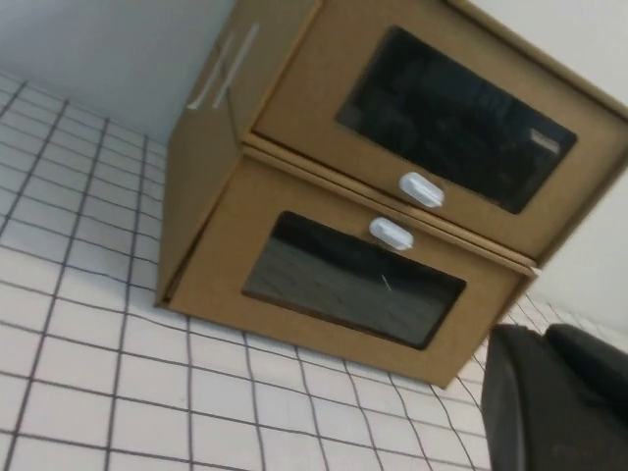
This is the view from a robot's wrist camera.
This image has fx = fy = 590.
- Of the boxes at pixel (343, 266) and the spot at pixel (174, 107), which is a longer way from the camera?
= spot at pixel (174, 107)
- Give me the depth of the spot at pixel (611, 295). Answer in mm. Digits only.
= 1003
- By how much does the camera's distance to the spot at pixel (410, 444) exceed its distance to the spot at pixel (552, 367)? Answer in mm. Digits only.
= 369
- Tell me which of the spot at pixel (156, 453) and the spot at pixel (192, 68) is more distant from the lens.
= spot at pixel (192, 68)
